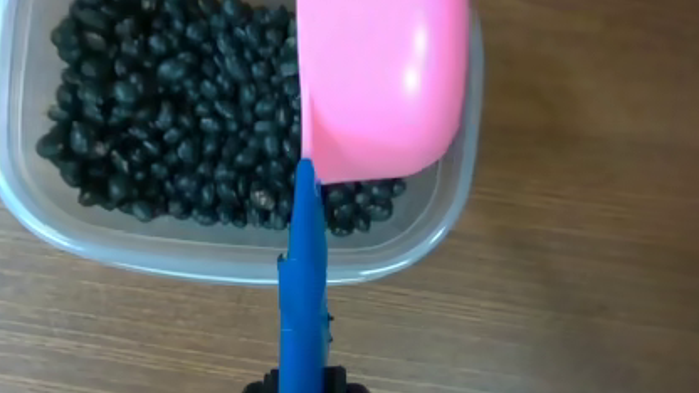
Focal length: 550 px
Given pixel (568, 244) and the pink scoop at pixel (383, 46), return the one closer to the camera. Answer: pink scoop at pixel (383, 46)
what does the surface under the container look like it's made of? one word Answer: wood
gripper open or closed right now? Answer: It looks closed, with the fingers together at the edge of the scoop.
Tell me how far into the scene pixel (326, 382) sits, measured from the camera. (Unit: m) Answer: 0.08
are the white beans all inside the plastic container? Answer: the beans are black, not white
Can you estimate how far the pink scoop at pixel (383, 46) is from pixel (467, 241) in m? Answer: 0.17
